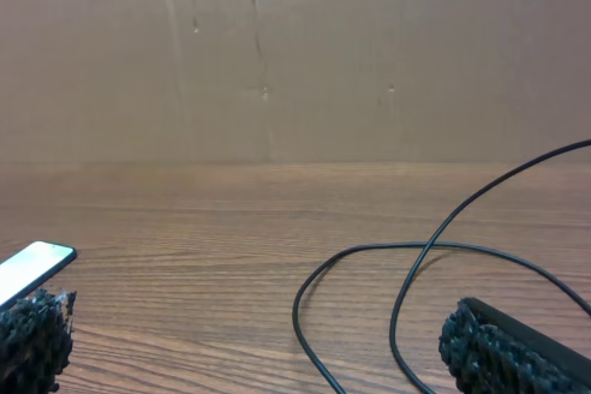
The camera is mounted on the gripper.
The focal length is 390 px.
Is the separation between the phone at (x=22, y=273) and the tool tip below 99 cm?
yes

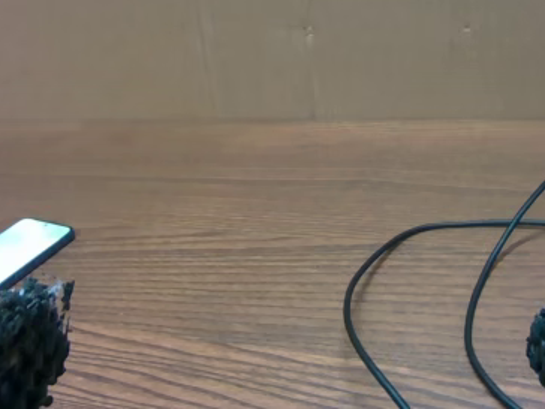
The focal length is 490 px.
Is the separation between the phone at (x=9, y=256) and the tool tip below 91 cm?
yes

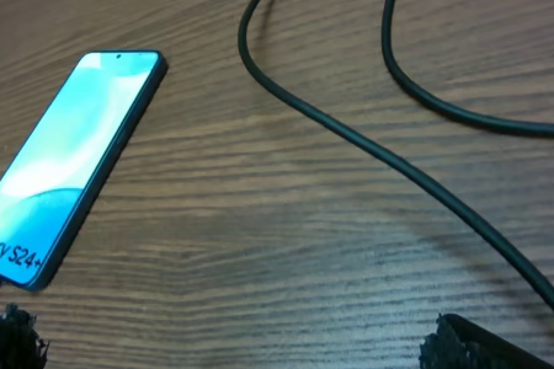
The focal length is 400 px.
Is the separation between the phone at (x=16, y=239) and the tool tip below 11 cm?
no

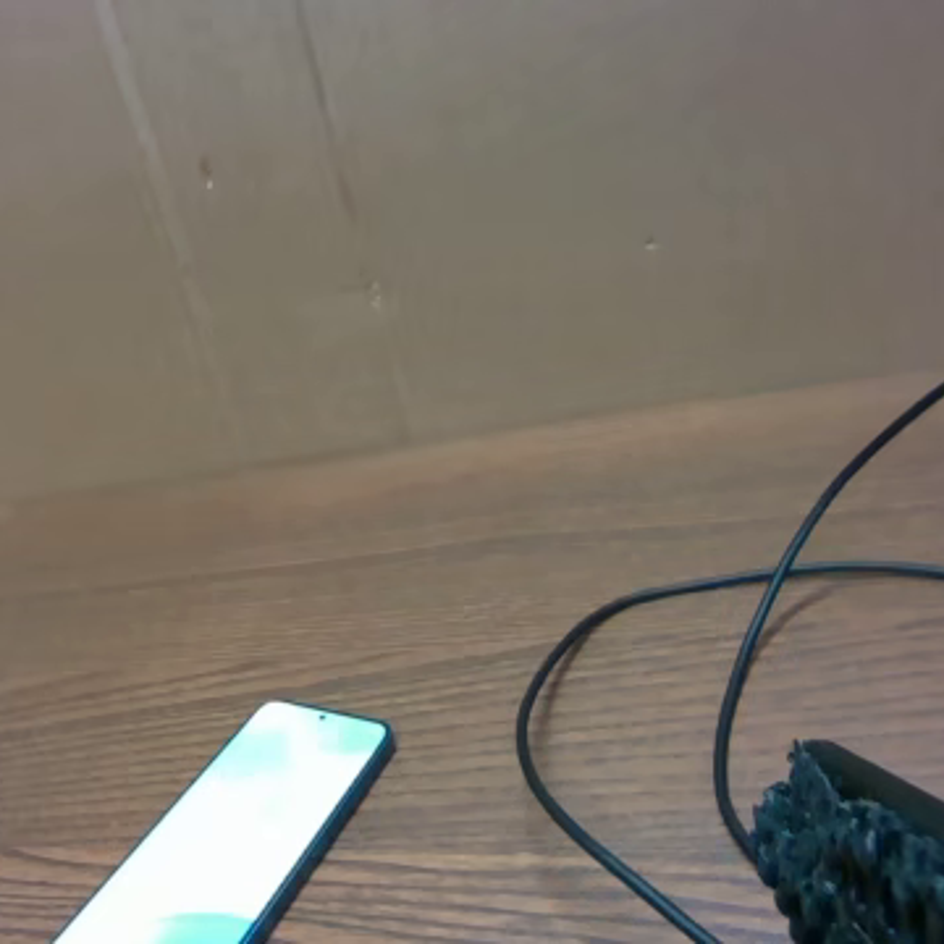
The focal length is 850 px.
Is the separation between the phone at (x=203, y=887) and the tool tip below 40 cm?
yes

